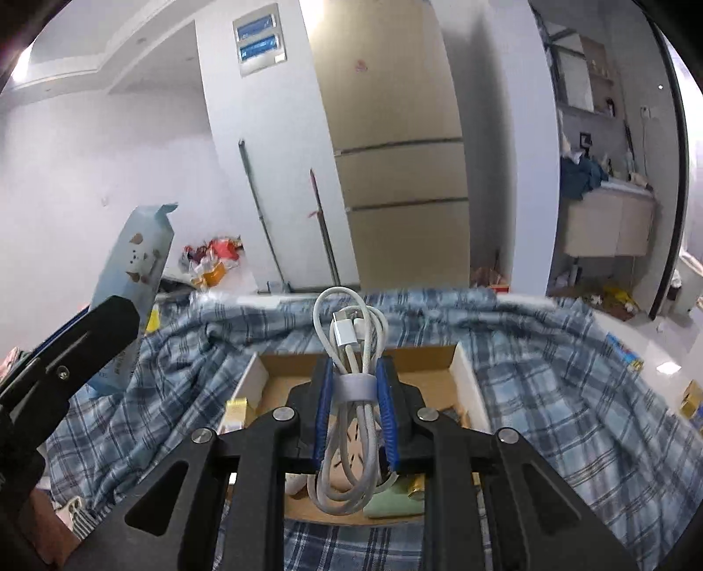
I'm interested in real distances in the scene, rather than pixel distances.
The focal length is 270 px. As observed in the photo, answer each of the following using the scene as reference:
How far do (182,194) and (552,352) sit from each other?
336.4cm

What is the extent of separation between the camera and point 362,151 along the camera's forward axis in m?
0.96

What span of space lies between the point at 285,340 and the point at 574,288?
1.94 meters

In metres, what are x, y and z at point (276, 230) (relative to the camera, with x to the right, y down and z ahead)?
(-0.498, -0.426, 1.747)

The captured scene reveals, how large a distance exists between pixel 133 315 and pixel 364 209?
3.542 feet

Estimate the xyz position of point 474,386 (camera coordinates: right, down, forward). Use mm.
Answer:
(114, 86, 220)

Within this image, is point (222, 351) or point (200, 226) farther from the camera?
point (200, 226)

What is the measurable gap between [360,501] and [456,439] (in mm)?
55

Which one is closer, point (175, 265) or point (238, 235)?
point (175, 265)

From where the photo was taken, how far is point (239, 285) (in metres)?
2.38

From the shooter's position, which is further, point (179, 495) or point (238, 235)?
point (238, 235)

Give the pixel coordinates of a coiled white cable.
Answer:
[352,352]

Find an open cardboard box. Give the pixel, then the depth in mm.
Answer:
(466, 374), 241 mm

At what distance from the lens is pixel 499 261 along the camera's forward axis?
1352 mm

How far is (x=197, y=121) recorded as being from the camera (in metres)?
2.44

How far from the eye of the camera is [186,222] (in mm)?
2646

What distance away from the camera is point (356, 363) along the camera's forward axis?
0.12 meters

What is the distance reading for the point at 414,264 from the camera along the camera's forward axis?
46.38 inches

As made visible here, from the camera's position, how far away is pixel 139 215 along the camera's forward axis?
8.1cm
